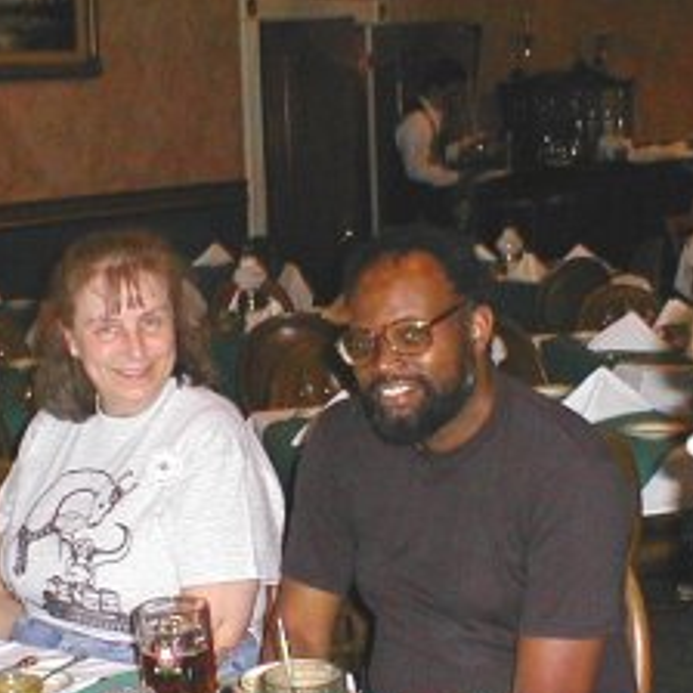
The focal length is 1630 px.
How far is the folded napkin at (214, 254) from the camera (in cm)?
868.0
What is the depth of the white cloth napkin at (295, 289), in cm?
807.8
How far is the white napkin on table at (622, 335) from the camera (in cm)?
532.6
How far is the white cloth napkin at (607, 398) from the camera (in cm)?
442.6
